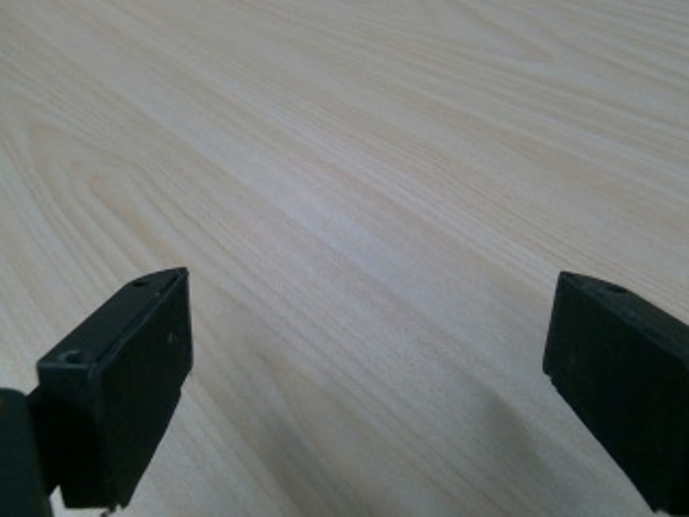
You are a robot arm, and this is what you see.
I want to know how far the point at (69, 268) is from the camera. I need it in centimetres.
about 15.0 centimetres

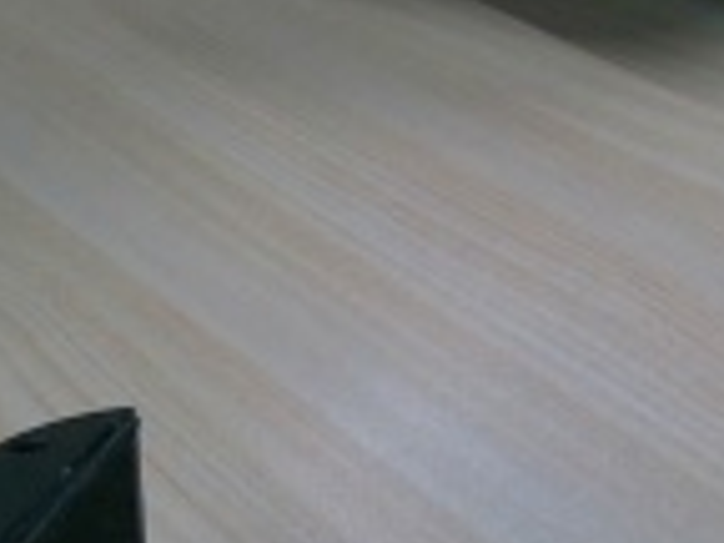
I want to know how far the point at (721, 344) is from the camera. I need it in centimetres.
about 16.8 centimetres

